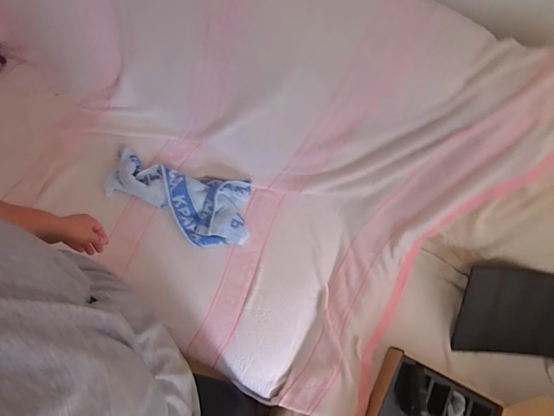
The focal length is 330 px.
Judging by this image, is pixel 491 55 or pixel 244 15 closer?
pixel 491 55

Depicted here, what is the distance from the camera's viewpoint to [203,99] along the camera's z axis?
875 mm

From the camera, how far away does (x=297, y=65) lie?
69.3cm

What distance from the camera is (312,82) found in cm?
70.8

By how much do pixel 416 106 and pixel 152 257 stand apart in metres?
0.736

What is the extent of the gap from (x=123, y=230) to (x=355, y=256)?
2.109ft

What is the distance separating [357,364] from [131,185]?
74.3 cm

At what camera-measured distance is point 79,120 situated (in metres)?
0.998

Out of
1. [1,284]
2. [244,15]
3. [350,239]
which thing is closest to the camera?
[1,284]

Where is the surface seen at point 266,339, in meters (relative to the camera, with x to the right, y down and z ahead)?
(-0.027, 0.339, 0.858)

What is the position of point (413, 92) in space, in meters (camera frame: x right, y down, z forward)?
(0.257, -0.218, 0.631)

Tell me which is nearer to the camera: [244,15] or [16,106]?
[244,15]

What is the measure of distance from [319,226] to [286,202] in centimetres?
11.8

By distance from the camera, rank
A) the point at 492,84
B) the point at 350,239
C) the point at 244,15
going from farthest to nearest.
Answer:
the point at 350,239
the point at 244,15
the point at 492,84

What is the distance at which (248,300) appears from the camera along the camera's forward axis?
0.872 meters

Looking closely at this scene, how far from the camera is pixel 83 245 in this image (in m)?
0.599

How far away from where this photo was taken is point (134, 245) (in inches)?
35.70

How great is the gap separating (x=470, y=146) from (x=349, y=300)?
49.5 centimetres

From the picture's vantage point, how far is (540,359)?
873 mm

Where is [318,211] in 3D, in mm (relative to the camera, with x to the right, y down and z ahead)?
(121, 10, 963)

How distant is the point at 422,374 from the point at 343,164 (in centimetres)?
52.3

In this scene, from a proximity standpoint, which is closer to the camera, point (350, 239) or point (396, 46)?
point (396, 46)

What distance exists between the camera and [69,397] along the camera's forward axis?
20.1cm
